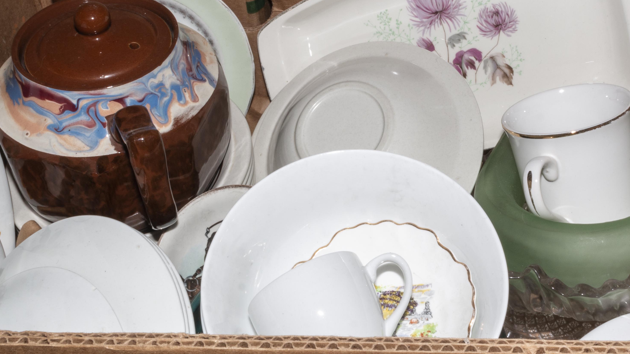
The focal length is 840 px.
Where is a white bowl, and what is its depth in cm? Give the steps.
Pixel: (335, 208)
Edges: (213, 242), (487, 217)
Span in pixels = sqrt((487 - 213)^2 + (242 - 217)^2) = 275 px
True span: about 17.3 cm
Depth = focal length * true span / span in pixels = 840 * 17.3 / 275 = 52.8 cm
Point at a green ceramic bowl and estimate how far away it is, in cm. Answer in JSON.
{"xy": [617, 237], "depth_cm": 48.9}
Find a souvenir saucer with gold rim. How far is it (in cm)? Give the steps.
Pixel: (428, 276)
Edges: (355, 225), (471, 327)
Span in pixels = sqrt((471 - 355)^2 + (327 - 225)^2) = 154 px
True span: about 9.8 cm
Depth = focal length * true span / span in pixels = 840 * 9.8 / 154 = 53.5 cm
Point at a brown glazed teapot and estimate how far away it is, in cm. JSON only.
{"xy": [110, 106], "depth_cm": 50.8}
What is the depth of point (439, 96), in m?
0.59
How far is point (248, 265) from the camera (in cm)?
52.7
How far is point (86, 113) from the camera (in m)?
0.51
